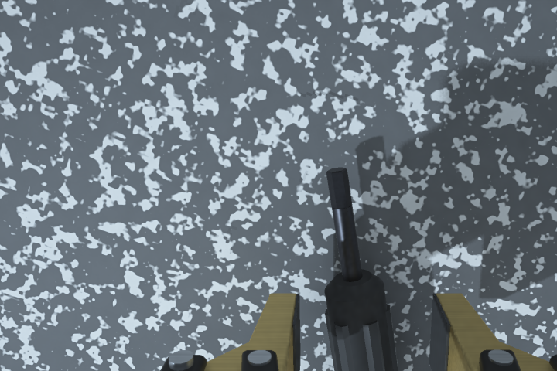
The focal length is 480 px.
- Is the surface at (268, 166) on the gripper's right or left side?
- left
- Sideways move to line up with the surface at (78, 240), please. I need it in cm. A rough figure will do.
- left 8 centimeters
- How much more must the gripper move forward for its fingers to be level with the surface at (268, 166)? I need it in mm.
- about 16 millimeters
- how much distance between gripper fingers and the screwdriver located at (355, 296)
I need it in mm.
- about 10 millimeters
